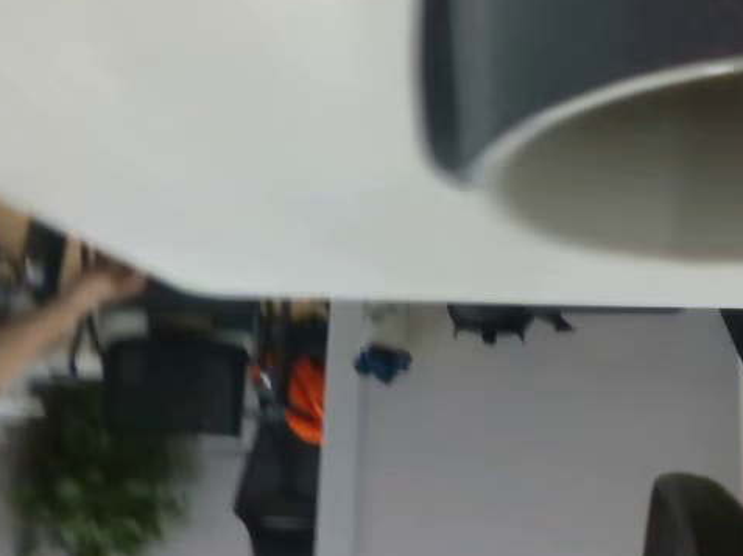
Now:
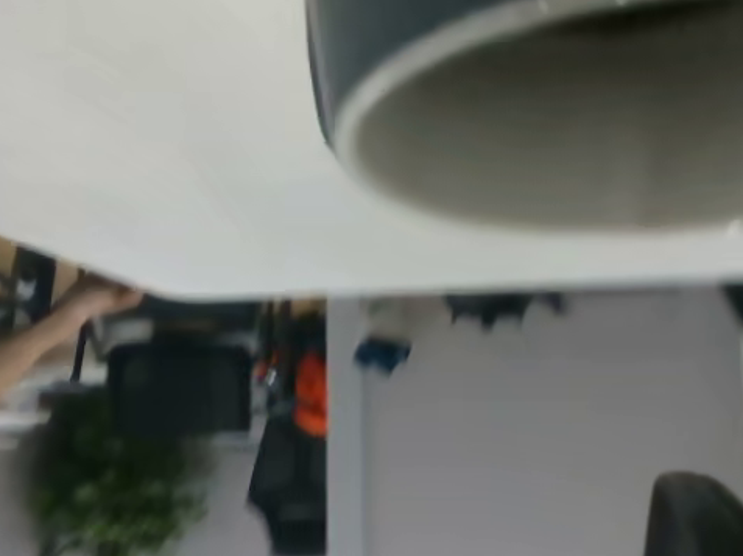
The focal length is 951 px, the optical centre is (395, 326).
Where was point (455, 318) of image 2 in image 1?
[457, 331]
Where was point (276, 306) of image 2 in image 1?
[276, 306]
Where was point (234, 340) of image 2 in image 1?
[231, 338]
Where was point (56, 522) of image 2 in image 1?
[38, 519]
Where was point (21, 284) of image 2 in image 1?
[29, 266]
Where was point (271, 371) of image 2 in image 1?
[264, 373]
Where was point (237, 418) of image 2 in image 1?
[229, 419]
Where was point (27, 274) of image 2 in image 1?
[35, 256]
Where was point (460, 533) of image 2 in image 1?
[450, 544]
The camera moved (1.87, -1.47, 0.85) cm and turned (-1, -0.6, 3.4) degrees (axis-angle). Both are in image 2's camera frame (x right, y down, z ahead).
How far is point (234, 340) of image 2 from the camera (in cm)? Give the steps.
In image 1: (231, 338)
Lens distortion: small
With the camera's turn undone = (231, 338) rotated by (1, 0.6, -3.4) degrees = (242, 331)
Disparity in y = 331 − 340 = -9 px, too small to triangulate
Depth by eye ≈ 290.8 cm
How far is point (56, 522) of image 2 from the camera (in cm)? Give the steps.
In image 1: (38, 519)
Lens distortion: small
With the camera's turn undone = (38, 519) rotated by (1, 0.6, -3.4) degrees = (62, 521)
Disparity in x = 62 − 56 = 6 px, too small to triangulate
Depth by eye ≈ 381.5 cm
